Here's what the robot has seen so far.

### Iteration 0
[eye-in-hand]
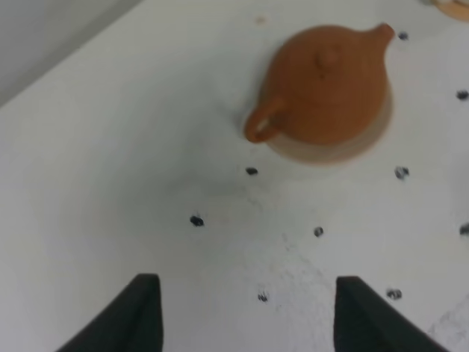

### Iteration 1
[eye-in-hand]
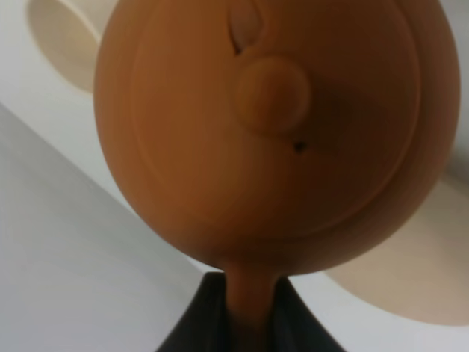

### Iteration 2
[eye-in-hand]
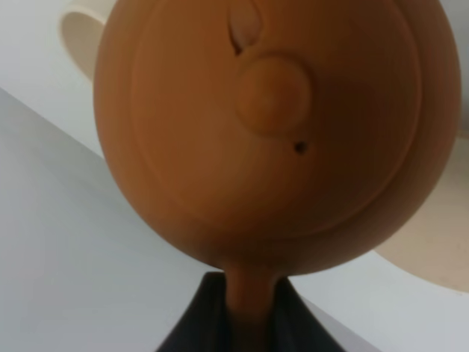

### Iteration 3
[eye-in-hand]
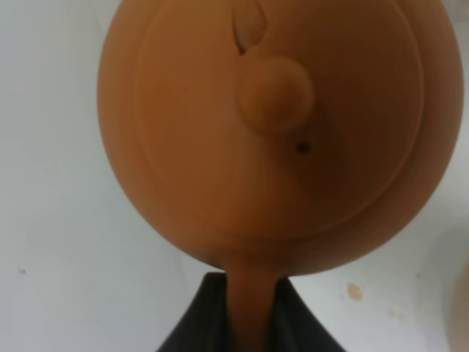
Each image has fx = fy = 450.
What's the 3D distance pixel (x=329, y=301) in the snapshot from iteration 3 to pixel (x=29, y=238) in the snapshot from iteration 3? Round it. approx 19 centimetres
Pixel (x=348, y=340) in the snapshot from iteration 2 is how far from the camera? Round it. Roughly 41 centimetres.
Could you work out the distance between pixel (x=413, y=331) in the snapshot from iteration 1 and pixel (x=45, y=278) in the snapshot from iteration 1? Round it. About 31 centimetres.
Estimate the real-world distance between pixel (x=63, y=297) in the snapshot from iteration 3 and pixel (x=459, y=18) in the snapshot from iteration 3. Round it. Roughly 27 centimetres in a straight line.
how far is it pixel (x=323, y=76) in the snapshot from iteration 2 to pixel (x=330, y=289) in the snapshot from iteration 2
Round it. roughly 33 centimetres
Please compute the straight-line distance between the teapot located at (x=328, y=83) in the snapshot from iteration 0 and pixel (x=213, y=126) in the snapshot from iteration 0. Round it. It comes to 12 centimetres.
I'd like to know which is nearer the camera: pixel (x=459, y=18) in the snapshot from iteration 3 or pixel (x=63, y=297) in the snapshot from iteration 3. Pretty sure it's pixel (x=459, y=18) in the snapshot from iteration 3.
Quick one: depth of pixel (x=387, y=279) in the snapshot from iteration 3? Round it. I'd say 23 centimetres.
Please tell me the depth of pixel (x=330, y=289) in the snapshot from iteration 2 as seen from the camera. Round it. Close to 39 centimetres.
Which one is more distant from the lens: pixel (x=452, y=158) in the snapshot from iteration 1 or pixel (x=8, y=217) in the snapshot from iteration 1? Pixel (x=8, y=217) in the snapshot from iteration 1 is farther.
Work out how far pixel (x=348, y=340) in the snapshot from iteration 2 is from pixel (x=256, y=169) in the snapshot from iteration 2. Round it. They're about 37 centimetres apart.
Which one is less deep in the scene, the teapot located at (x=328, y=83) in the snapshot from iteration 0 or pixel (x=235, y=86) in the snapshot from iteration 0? The nearer one is the teapot located at (x=328, y=83) in the snapshot from iteration 0.
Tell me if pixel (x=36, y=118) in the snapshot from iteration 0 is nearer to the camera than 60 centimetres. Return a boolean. true
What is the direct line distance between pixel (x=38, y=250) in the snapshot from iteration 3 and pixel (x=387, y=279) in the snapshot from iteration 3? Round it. roughly 21 centimetres
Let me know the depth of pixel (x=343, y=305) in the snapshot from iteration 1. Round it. It's about 33 centimetres away.
